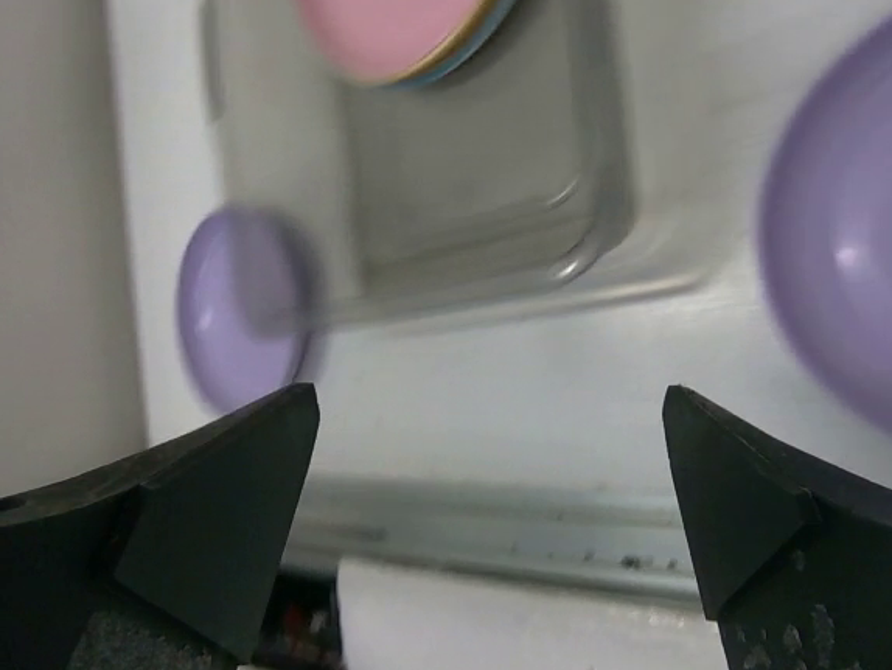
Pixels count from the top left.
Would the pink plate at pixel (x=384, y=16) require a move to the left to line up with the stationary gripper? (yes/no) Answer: no
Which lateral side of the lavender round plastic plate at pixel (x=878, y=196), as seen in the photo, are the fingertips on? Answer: left
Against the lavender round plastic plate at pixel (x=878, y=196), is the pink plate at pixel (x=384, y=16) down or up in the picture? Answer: up
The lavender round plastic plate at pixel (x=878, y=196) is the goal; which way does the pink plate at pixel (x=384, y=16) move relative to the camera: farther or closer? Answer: closer
